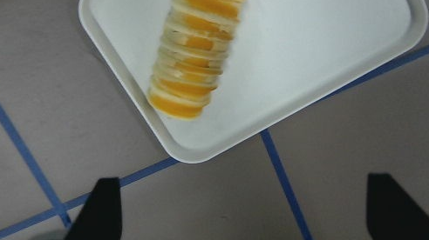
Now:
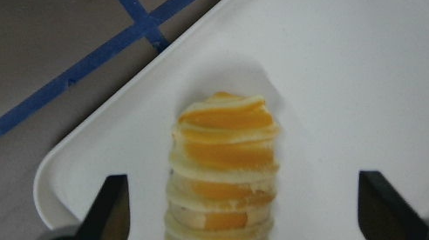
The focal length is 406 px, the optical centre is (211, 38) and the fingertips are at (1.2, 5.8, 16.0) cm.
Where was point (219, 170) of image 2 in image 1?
[202, 10]
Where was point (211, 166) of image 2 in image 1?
[198, 7]
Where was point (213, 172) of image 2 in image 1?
[198, 11]
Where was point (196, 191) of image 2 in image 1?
[185, 20]
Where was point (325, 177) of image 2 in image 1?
[268, 41]
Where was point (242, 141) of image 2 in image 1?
out of view
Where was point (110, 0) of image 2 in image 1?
out of view
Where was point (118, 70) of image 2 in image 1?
out of view
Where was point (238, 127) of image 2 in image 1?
out of view
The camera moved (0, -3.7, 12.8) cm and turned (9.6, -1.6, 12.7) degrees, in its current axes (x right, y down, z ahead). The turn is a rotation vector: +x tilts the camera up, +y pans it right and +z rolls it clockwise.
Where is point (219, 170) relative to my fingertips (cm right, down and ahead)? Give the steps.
Same point in image 1: (202, 10)
Lens distortion: small
With the camera's turn undone = (202, 10) rotated by (-9.6, 1.6, -12.7) degrees = (215, 79)
Shift in y = 79 - 170 = -91 px
Pixels from centre = 79 - 38 = 41 px
Depth = (focal length * move down - pixels from centre * move ahead) / shift = (406 * (-3.7) - 41 * 12.8) / (-91) = (-1502.2 - 524.8) / (-91) = -2027 / (-91) = 22.3 cm
Right of the camera = (x - centre x) * depth / focal length = (219 - 211) * 22.3 / 406 = 0.4 cm
Down from the camera = (y - centre y) * depth / focal length = (170 - 38) * 22.3 / 406 = 7.3 cm
From the fingertips = (right, down, depth) - fingertips = (0.4, 7.3, 22.3) - (1.2, 5.8, 16.0) = (-0.8, 1.5, 6.3) cm
Is that point where the fingertips would close? no
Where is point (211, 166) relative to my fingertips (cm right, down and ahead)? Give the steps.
Same point in image 1: (198, 7)
Lens distortion: small
With the camera's turn undone = (198, 7) rotated by (-9.6, 1.6, -12.7) degrees = (210, 77)
Shift in y = 77 - 166 = -89 px
Pixels from centre = 77 - 38 = 39 px
Depth = (focal length * move down - pixels from centre * move ahead) / shift = (406 * (-3.7) - 39 * 12.8) / (-89) = (-1502.2 - 499.2) / (-89) = -2001.4 / (-89) = 22.5 cm
Right of the camera = (x - centre x) * depth / focal length = (211 - 211) * 22.5 / 406 = 0.0 cm
Down from the camera = (y - centre y) * depth / focal length = (166 - 38) * 22.5 / 406 = 7.1 cm
From the fingertips = (right, down, depth) - fingertips = (0.0, 7.1, 22.5) - (1.2, 5.8, 16.0) = (-1.2, 1.3, 6.5) cm
Is that point where the fingertips would close? no
